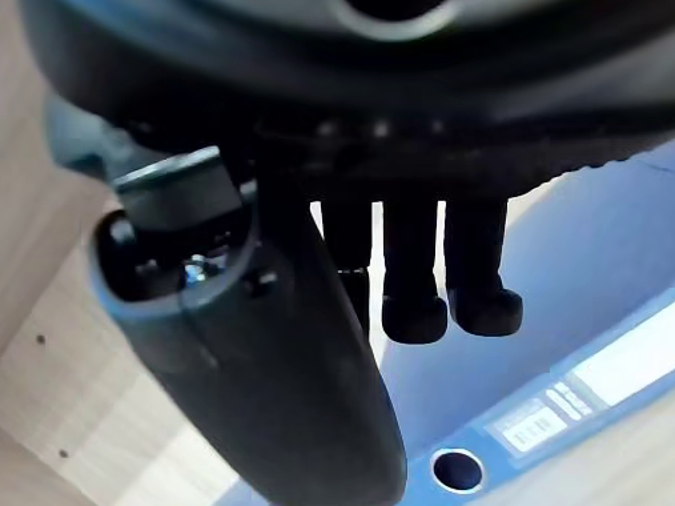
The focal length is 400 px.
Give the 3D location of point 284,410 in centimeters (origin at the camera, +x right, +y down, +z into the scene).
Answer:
(-0.8, 2.5, 6.2)

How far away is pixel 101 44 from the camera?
44mm

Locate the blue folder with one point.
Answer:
[630,241]

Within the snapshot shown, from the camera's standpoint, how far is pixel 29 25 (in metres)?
0.05

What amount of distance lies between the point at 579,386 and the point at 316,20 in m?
0.19

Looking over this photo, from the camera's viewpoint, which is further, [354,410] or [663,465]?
[663,465]

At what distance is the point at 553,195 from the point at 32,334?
1.910ft

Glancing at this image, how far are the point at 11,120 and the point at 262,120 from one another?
1.249ft

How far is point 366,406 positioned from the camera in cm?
6.9

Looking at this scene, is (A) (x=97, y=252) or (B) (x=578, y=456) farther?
(B) (x=578, y=456)

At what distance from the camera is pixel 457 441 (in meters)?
0.19

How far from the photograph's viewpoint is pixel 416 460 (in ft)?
0.64

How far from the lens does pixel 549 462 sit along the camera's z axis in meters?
0.17

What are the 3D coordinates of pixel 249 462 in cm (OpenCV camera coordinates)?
(-1.5, 3.7, 6.9)

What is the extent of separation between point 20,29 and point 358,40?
353 millimetres

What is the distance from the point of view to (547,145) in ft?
0.18

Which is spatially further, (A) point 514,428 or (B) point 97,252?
(A) point 514,428

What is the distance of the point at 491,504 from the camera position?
18.2 cm
